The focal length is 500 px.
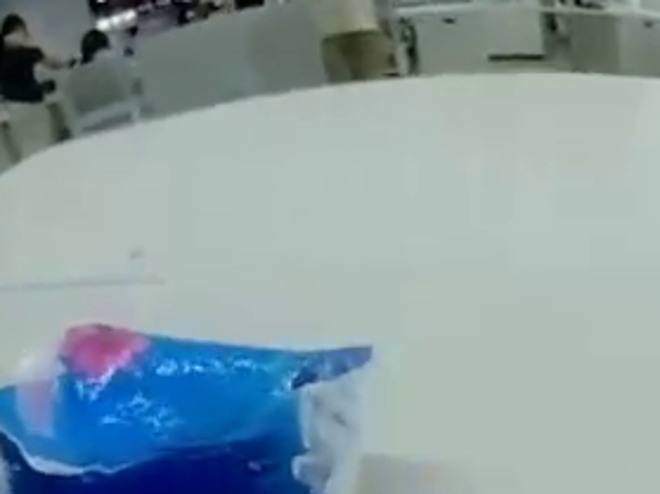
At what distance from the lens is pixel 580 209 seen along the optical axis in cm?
32.3

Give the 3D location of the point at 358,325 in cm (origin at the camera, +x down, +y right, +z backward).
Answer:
(4.0, 1.5, -25.3)

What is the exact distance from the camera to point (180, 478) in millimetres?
123

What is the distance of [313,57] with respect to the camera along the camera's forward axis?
1.04m

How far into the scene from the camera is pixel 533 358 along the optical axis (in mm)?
209

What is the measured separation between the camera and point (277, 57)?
1.05m

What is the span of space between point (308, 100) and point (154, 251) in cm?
46.1

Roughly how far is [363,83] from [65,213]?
51.3 cm

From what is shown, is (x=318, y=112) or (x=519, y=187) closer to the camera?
(x=519, y=187)

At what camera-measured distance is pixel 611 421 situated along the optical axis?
169 mm

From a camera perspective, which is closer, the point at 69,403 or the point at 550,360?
the point at 69,403

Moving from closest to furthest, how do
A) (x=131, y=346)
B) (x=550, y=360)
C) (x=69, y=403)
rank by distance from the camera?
(x=69, y=403) → (x=131, y=346) → (x=550, y=360)

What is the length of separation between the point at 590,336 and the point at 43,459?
23.3 centimetres

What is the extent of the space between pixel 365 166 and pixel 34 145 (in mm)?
3670

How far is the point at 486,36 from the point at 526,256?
2.80m

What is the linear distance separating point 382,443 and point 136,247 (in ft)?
0.95

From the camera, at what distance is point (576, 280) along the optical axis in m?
0.25

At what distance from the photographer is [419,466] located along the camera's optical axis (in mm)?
171

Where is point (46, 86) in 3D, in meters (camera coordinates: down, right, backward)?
(-1.250, -2.031, -3.106)

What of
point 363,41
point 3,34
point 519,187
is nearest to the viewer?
point 519,187

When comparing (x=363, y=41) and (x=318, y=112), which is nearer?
(x=318, y=112)

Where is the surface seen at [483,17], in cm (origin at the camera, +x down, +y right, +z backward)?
(-136.4, 88.5, -261.5)

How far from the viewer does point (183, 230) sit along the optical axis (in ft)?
1.32
